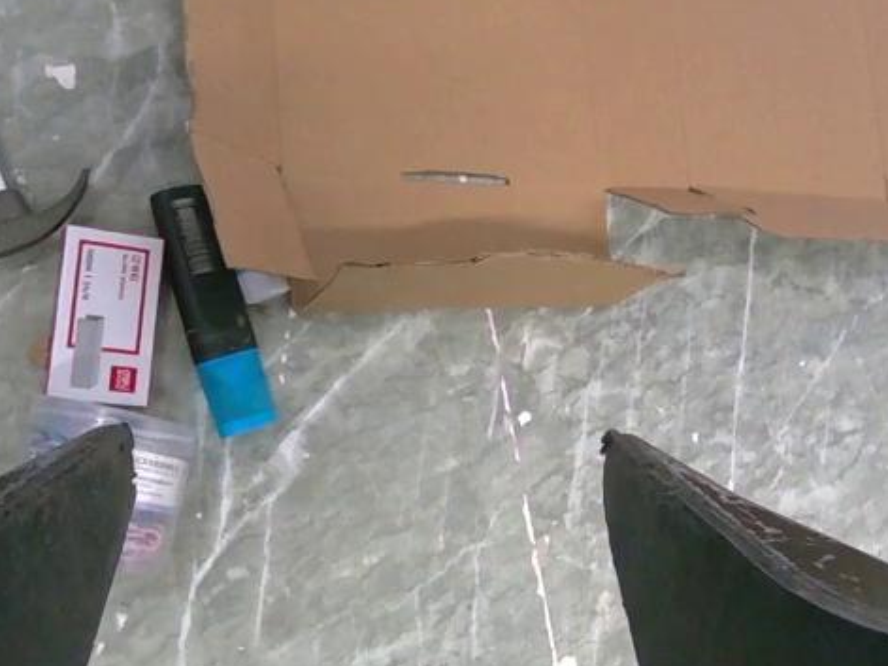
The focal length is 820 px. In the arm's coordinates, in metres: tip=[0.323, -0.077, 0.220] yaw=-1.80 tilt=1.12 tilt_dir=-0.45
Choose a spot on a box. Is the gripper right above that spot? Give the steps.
Box: at (479, 57)
Where the gripper would land: (196, 474)
Gap right in the picture ≈ 0.139 m
Gap up in the picture ≈ 0.216 m
Picture right, in the arm's axes = (cos(yaw), sin(yaw)) = (cos(-1.80), sin(-1.80)) = (-0.227, -0.974)
Picture up, in the arm's axes = (-sin(yaw), cos(yaw)) = (0.974, -0.227)
Move = gap right × picture right + gap up × picture up = 0.139 × (-0.227, -0.974) + 0.216 × (0.974, -0.227) = (0.179, -0.184) m
Target = tip + move = (0.323, -0.077) + (0.179, -0.184) = (0.502, -0.261) m
Length of the move = √(0.179² + (-0.184)²) = 0.257 m
Lined up (within 0.02 m)? 0.257 ≥ 0.02, so no
